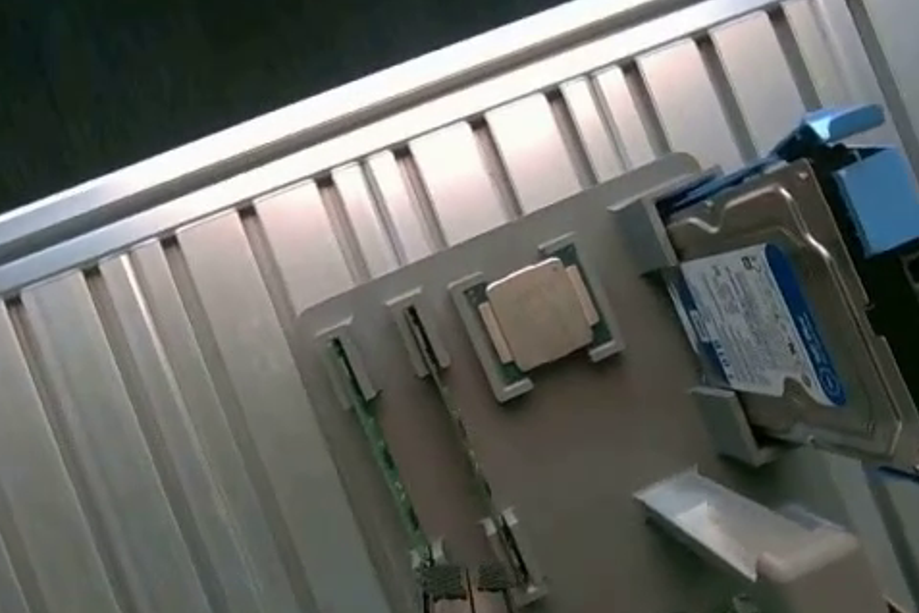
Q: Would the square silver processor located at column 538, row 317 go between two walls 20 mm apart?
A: no
